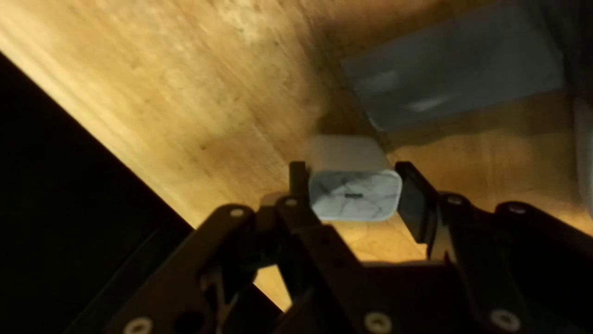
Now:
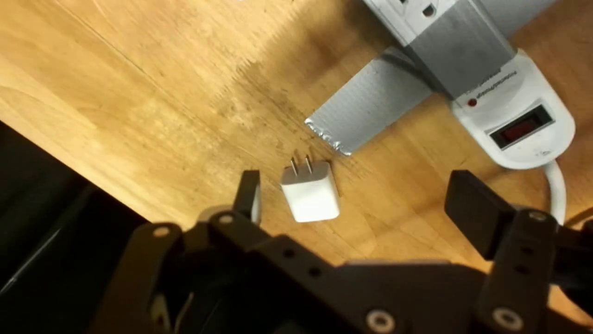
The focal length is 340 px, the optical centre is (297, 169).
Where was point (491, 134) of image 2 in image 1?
out of view
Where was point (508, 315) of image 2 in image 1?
on the gripper
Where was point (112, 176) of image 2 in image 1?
[18, 39]
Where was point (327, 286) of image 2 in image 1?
on the gripper
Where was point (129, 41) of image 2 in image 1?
out of view
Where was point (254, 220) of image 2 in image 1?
on the gripper
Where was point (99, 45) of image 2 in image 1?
out of view
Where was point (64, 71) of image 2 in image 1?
out of view
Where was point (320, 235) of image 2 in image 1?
hidden
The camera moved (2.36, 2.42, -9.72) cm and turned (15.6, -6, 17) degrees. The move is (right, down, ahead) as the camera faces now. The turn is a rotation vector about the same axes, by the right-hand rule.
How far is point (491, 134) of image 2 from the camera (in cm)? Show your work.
Same point in image 1: out of view, so can't triangulate
Depth ≈ 22.2 cm
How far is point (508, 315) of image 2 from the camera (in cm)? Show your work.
Same point in image 1: it moves with the camera, so can't triangulate
Depth ≈ 6.8 cm
